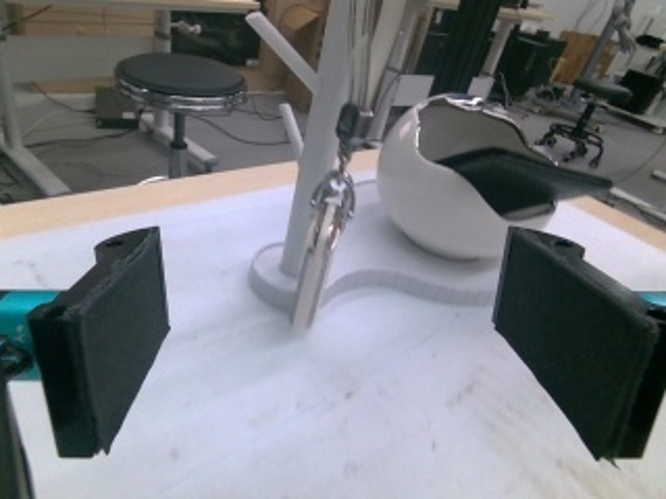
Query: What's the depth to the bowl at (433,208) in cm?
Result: around 32 cm
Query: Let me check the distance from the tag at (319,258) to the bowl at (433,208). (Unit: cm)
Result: around 11 cm
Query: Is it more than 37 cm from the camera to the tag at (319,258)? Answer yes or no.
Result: no
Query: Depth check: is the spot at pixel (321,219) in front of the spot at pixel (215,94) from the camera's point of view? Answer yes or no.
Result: yes
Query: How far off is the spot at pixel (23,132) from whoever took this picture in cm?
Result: around 171 cm
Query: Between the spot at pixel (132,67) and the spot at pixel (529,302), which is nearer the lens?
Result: the spot at pixel (529,302)
